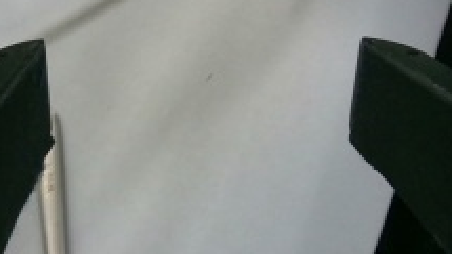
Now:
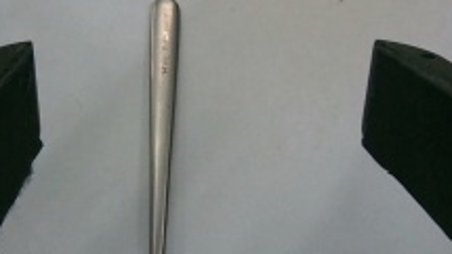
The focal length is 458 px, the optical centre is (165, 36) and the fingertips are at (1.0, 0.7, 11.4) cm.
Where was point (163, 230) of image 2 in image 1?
out of view
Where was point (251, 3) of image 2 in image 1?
[126, 97]
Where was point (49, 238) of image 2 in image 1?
out of view
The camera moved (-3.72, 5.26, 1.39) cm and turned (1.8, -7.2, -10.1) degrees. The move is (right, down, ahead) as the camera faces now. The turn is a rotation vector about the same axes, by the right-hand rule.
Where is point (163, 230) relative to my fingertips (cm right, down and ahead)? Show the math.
Same point in image 1: out of view, so can't triangulate
Depth by eye ≈ 17.5 cm
Right of the camera = (x - centre x) × depth / focal length = (163 - 165) × 17.5 / 458 = -0.1 cm
Down from the camera = (y - centre y) × depth / focal length = (230 - 36) × 17.5 / 458 = 7.4 cm
From the fingertips = (right, down, depth) - fingertips = (-0.1, 7.4, 17.5) - (1.0, 0.7, 11.4) = (-1.1, 6.7, 6.1) cm
Between the fingers? no
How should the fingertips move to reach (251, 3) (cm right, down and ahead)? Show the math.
Same point in image 1: (126, 97)
Lens distortion: small
Without the rotation = (126, 97) rotated by (-1.8, 7.2, 10.1) degrees = (172, 109)
Shift in y = 109 - 3 = 106 px
Pixels from centre = 109 - 36 = 73 px
Depth = (focal length × move down - pixels from centre × move ahead) / shift = (458 × 5.26 - 73 × 1.39) / 106 = (2409.08 - 101.47) / 106 = 2307.61 / 106 = 21.8 cm
Right of the camera = (x - centre x) × depth / focal length = (251 - 165) × 21.8 / 458 = 4.1 cm
Down from the camera = (y - centre y) × depth / focal length = (3 - 36) × 21.8 / 458 = -1.6 cm
From the fingertips = (right, down, depth) - fingertips = (4.1, -1.6, 21.8) - (1.0, 0.7, 11.4) = (3.1, -2.3, 10.4) cm
Between the fingers? no
